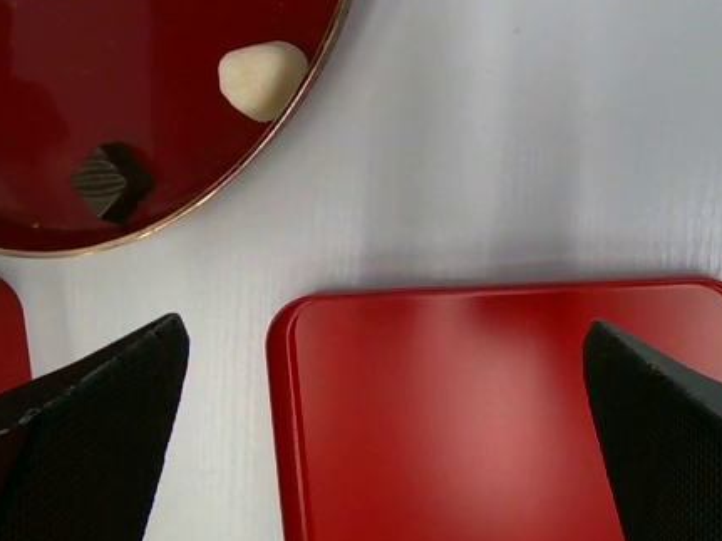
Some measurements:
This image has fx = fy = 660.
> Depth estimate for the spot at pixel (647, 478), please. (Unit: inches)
Approx. 4.4 in
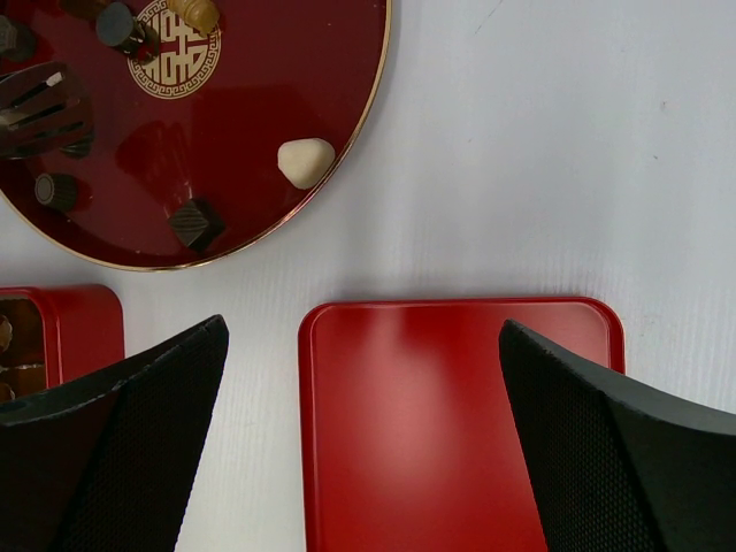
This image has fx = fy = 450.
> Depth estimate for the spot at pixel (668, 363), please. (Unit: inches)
Approx. 9.7 in
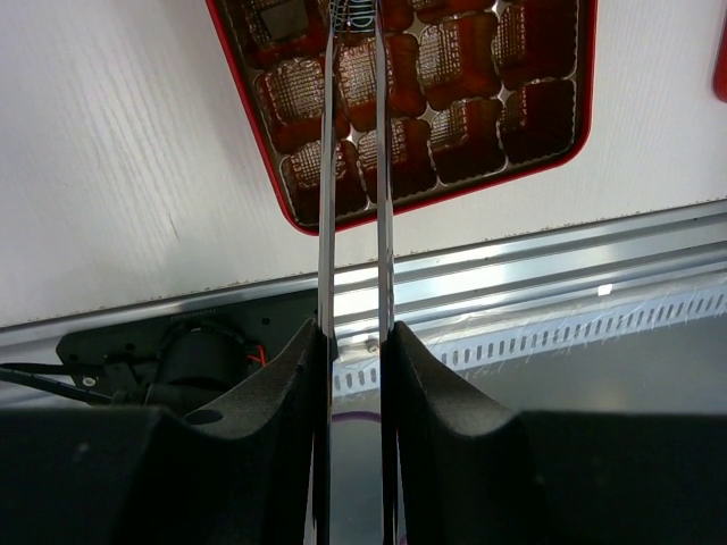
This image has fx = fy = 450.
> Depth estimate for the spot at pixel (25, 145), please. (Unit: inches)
Approx. 10.1 in
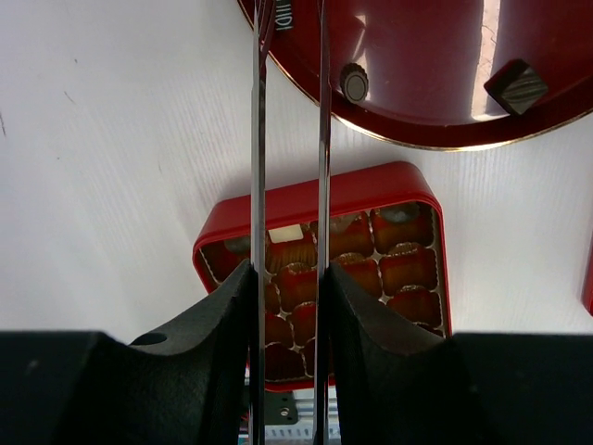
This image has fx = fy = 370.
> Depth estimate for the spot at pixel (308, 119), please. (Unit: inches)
Approx. 10.6 in
